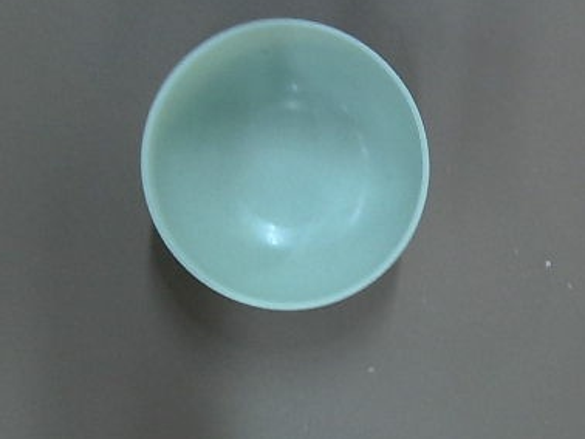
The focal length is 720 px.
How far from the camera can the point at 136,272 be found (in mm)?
399

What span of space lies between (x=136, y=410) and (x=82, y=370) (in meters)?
0.037

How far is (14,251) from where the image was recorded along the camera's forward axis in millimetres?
400

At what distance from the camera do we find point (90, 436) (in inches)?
15.56

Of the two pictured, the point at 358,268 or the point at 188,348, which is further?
the point at 188,348

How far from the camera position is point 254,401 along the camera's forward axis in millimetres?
395

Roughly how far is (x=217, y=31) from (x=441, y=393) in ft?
0.778

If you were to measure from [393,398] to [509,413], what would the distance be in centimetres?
6.7

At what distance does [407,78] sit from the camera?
0.403 metres

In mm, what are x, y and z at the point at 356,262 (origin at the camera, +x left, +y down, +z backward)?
(-34, 22, -373)

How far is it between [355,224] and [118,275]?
0.435 feet

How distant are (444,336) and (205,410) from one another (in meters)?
0.140

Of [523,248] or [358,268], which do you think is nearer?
[358,268]

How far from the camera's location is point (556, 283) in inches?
15.60

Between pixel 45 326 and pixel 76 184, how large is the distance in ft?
0.260

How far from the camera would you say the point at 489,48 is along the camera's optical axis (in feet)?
1.321

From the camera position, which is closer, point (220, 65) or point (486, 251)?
point (220, 65)

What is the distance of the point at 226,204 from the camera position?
39.3 cm

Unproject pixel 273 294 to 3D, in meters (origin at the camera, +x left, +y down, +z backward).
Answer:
(0.010, 0.038, -0.361)

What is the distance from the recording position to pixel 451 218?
39.9cm

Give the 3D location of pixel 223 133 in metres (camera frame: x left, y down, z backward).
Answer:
(0.036, -0.045, -0.387)
